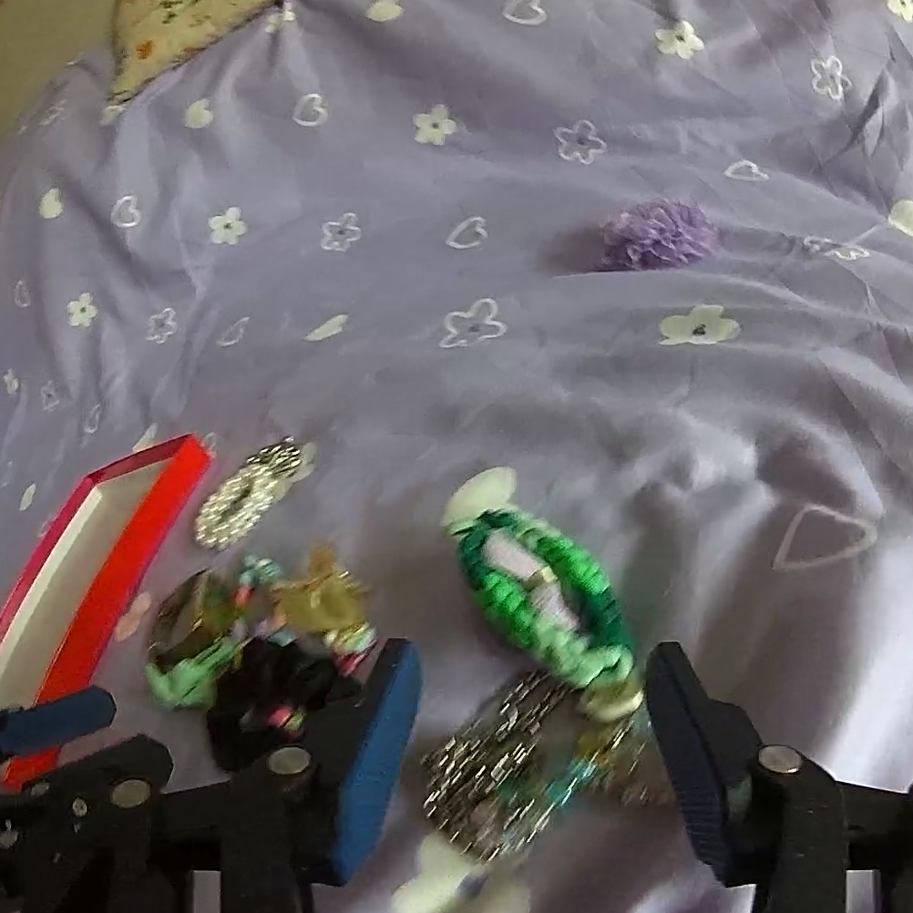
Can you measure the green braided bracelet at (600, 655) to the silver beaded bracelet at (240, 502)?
263 mm.
